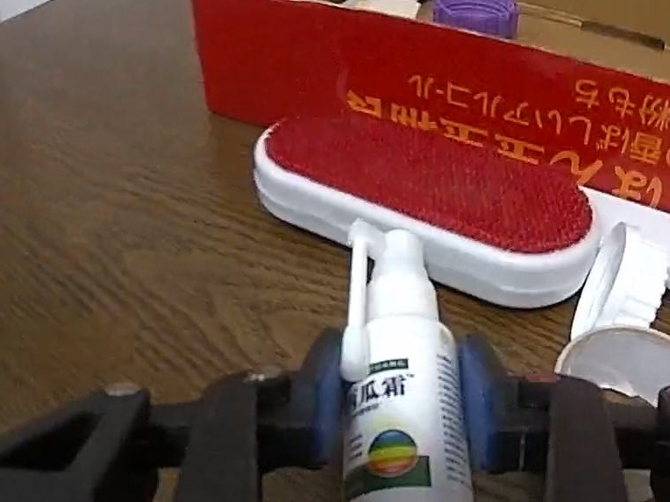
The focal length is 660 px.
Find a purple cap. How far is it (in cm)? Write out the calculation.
Location: (474, 10)
Edge pixels: (423, 2), (518, 19)
Size in the image = sqrt((518 - 423)^2 + (19 - 2)^2) = 97 px
Actual size ≈ 6.1 cm
Distance = focal length * actual size / size in the image = 660 * 6.1 / 97 = 41.5 cm
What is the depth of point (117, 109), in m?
0.32
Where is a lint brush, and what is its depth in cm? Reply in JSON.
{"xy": [429, 210], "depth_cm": 21.5}
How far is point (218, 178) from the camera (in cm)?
27.2
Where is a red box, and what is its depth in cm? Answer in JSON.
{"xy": [578, 123], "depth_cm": 22.3}
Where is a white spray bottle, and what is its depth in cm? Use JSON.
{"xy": [402, 425], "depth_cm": 11.6}
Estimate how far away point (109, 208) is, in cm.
25.3
